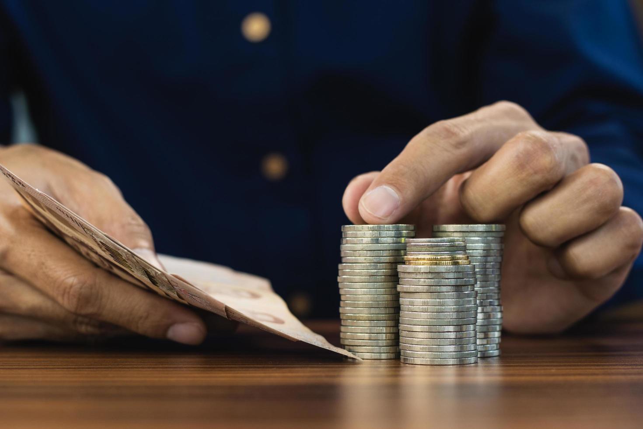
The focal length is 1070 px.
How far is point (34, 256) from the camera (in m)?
0.410
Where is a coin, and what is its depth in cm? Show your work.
Position in the image: (436, 321)
Edges: (400, 321), (475, 321)
Size in pixels = 475 - 400 = 75 px
Actual size ≈ 2.6 cm
Depth = focal length · actual size / size in pixels = 1070 · 2.6 / 75 = 37.1 cm
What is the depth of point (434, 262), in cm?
36.4
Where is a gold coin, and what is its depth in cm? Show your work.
Position in the image: (437, 262)
Edges: (404, 262), (470, 262)
Size in pixels = 470 - 404 = 66 px
Actual size ≈ 2.3 cm
Depth = focal length · actual size / size in pixels = 1070 · 2.3 / 66 = 37.3 cm
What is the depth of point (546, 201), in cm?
41.1
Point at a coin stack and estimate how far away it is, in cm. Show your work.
Position in the image: (372, 289)
Edges: (368, 358), (374, 226)
Size in pixels = √((374 - 368)² + (358 - 226)²) = 132 px
Actual size ≈ 4.7 cm
Depth = focal length · actual size / size in pixels = 1070 · 4.7 / 132 = 38.1 cm
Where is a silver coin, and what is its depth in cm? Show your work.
Position in the image: (436, 301)
Edges: (399, 301), (475, 302)
Size in pixels = √((475 - 399)² + (302 - 301)²) = 76 px
Actual size ≈ 2.6 cm
Depth = focal length · actual size / size in pixels = 1070 · 2.6 / 76 = 36.6 cm
